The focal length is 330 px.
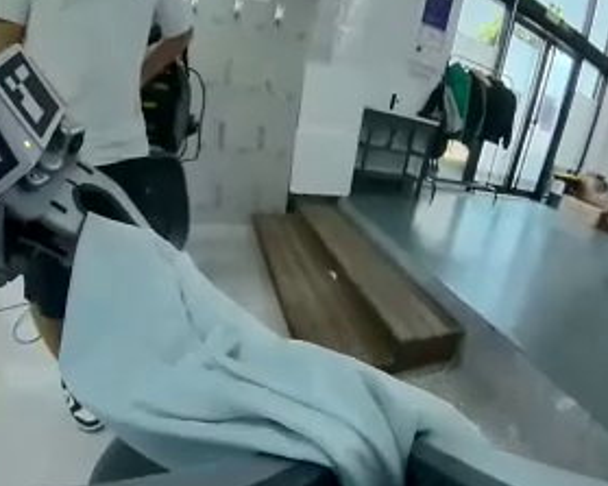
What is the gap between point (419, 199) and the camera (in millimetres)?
3092

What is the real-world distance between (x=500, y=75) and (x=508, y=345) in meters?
3.757

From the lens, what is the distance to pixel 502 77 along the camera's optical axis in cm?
338.6

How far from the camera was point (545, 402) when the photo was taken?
0.848m

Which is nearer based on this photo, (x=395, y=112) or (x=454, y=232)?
(x=454, y=232)

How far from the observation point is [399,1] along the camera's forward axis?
260.1cm

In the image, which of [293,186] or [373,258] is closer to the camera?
[373,258]

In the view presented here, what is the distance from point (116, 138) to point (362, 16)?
2286 millimetres

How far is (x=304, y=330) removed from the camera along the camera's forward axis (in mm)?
1407

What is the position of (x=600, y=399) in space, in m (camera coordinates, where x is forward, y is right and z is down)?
(0.734, 0.962, 0.532)

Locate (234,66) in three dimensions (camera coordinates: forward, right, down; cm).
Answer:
(225.4, -53.2, -124.0)

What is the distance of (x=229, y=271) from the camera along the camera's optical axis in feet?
6.820

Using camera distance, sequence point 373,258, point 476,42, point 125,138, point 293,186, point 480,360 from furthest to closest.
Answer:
point 476,42 → point 293,186 → point 373,258 → point 480,360 → point 125,138

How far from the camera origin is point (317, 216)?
2554mm

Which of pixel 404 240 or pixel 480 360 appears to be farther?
pixel 404 240

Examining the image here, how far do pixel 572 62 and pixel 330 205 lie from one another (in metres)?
4.399

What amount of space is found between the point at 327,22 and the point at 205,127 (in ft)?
3.911

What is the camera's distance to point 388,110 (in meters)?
3.043

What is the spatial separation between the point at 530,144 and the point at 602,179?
1588 mm

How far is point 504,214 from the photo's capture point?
3.047m

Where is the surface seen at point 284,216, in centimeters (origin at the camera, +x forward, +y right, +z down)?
(274.6, -16.3, -21.4)

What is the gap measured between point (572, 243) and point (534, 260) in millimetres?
1123

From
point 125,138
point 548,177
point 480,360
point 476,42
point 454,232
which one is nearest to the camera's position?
point 125,138
